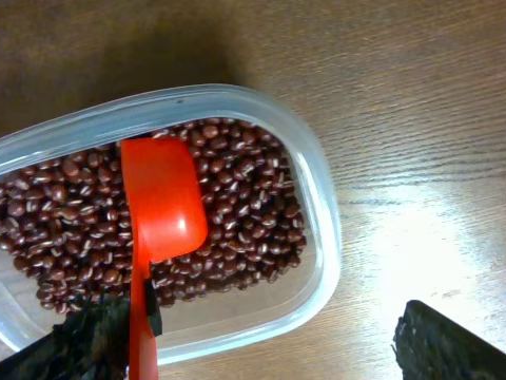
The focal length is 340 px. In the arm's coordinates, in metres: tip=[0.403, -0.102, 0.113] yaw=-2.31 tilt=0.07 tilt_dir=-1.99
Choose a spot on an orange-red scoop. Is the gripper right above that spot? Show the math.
Orange-red scoop: pixel (159, 170)
Spot straight below the gripper: (260, 202)
Error right in the picture: about -0.044 m
Error up in the picture: about 0.020 m
Picture right, in the arm's axes = (cos(yaw), sin(yaw)) = (cos(-2.31), sin(-2.31)) = (-0.674, -0.739)
Picture up, in the arm's axes = (-sin(yaw), cos(yaw)) = (0.739, -0.674)
Move = error right * picture right + error up * picture up = -0.044 * (-0.674, -0.739) + 0.020 * (0.739, -0.674) = (0.044, 0.019) m
Goal = tip + move = (0.403, -0.102) + (0.044, 0.019) = (0.447, -0.083) m
Distance to move = sqrt(0.044^2 + 0.019^2) = 0.048 m
Lined up (within 0.02 m)? 0.048 >= 0.02, so no
